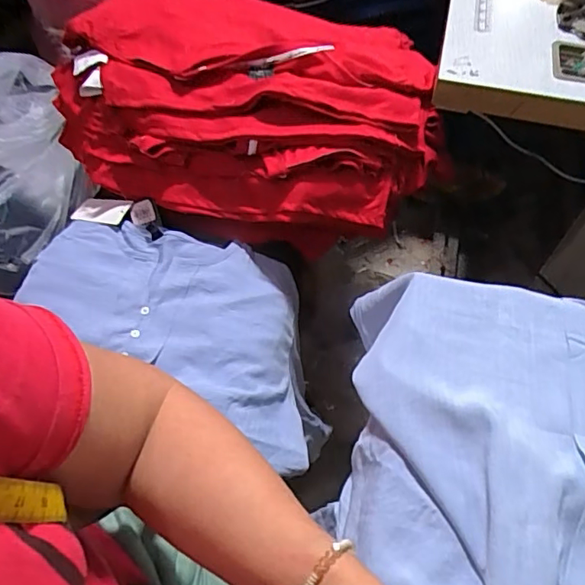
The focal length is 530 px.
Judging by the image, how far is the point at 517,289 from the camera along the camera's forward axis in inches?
17.20

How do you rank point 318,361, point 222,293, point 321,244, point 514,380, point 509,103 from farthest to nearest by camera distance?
point 318,361 → point 321,244 → point 222,293 → point 509,103 → point 514,380

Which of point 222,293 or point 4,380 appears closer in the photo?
point 4,380

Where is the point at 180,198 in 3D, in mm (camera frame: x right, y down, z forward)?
(-158, -133, 745)

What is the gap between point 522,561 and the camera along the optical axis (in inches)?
11.94

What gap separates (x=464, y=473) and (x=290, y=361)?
41.3cm

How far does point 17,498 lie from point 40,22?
4.567ft

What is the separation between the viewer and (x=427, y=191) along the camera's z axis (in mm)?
1400

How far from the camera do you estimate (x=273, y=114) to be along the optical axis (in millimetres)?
678

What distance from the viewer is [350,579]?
0.284m

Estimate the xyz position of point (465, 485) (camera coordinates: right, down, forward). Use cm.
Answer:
(11.2, 12.5, 34.3)

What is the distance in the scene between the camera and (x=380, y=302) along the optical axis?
522 mm

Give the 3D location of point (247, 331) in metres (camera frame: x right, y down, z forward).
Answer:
(-0.060, 0.050, 0.697)

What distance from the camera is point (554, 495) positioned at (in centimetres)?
32.6

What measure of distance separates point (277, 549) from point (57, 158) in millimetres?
1098

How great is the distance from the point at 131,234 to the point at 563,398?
0.604 meters

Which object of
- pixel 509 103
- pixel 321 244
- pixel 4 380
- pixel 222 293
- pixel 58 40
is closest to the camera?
pixel 4 380

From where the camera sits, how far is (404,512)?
0.340 m

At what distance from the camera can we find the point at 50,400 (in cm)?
28.1

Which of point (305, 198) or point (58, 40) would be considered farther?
point (58, 40)

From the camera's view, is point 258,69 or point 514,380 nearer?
point 514,380

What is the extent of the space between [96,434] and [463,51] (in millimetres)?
612

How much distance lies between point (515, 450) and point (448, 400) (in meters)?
0.051
